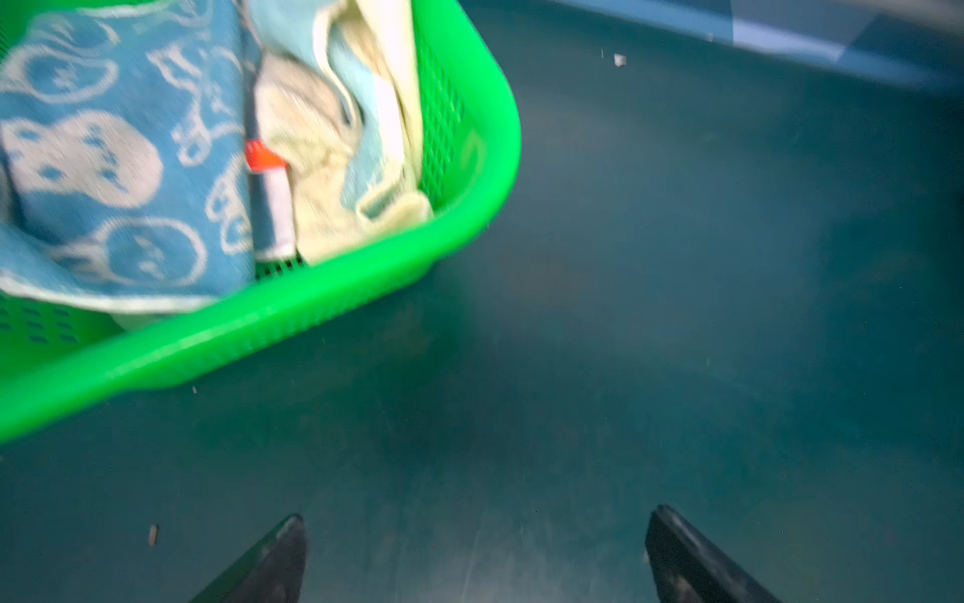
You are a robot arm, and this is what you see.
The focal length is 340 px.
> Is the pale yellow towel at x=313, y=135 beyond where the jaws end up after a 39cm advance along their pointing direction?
No.
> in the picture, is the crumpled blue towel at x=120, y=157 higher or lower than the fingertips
Higher.
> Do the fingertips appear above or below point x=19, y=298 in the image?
Below.
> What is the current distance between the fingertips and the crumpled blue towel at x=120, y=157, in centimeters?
Approx. 25.2cm.
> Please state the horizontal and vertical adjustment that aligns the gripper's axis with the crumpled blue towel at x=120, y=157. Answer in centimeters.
Left 19.1cm and up 8.1cm.
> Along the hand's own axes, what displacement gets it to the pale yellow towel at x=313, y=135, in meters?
Left 0.098m, up 0.090m and forward 0.172m.
